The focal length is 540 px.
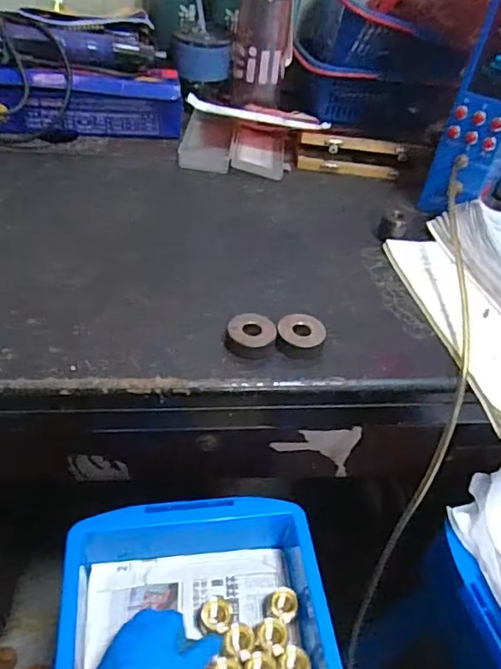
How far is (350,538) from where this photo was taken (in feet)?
2.717

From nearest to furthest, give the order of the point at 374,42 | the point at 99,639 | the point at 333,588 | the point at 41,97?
the point at 99,639 → the point at 41,97 → the point at 374,42 → the point at 333,588

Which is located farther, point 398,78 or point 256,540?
point 398,78

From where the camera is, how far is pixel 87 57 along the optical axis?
680mm

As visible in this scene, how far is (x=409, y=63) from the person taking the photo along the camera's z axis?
2.500 ft

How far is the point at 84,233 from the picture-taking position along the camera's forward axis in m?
0.549

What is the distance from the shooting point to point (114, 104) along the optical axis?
0.678m

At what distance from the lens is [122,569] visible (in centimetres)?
57.5

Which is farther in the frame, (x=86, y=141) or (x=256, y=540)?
(x=86, y=141)

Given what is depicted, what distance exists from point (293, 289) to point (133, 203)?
0.222m

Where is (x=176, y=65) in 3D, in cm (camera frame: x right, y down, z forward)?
(-10.5, -38.3, 76.3)

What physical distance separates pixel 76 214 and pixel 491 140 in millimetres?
447

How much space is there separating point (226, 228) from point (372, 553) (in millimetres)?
545

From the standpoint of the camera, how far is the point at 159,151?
2.262 ft

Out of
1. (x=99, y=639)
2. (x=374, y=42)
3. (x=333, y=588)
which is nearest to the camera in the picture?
(x=99, y=639)

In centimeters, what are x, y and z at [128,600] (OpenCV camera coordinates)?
(-12.6, 27.4, 55.2)

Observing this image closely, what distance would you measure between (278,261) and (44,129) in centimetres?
36.8

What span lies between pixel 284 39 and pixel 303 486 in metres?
0.660

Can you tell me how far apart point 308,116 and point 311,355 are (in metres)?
0.484

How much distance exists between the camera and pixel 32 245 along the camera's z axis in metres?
0.517

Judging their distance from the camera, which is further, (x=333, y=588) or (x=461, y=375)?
(x=333, y=588)

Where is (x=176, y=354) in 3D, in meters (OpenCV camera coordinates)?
(-0.060, 0.016, 0.434)

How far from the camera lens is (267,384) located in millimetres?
420
